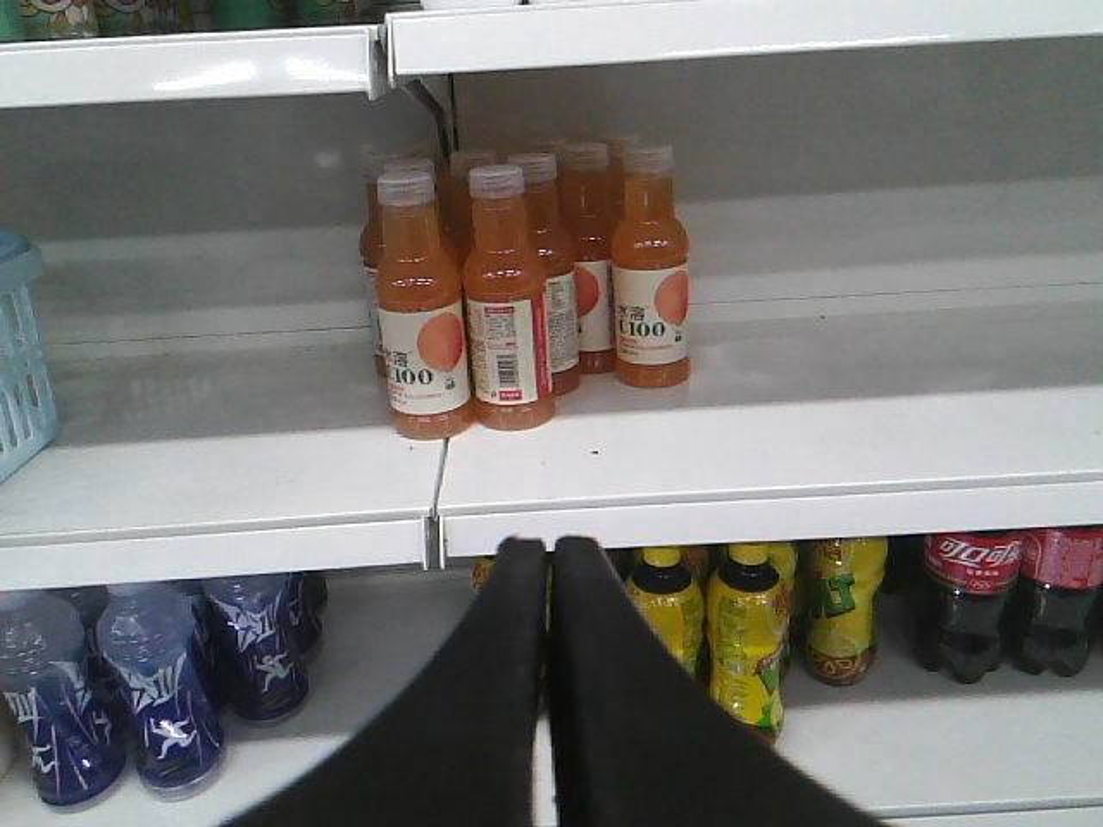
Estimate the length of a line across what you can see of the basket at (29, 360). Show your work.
True span ≈ 16.3 cm
Endpoints: (29, 243), (29, 459)
Span in pixels = 459 - 243 = 216 px
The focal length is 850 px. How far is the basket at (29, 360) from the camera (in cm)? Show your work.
Distance from the camera = focal length × true span / span in pixels = 850 × 16.3 / 216 = 64.1 cm
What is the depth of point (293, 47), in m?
0.440
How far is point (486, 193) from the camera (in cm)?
61.0
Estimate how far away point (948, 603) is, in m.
0.773
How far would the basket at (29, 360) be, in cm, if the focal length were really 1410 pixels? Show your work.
Distance from the camera = focal length × true span / span in pixels = 1410 × 16.3 / 216 = 106.4 cm
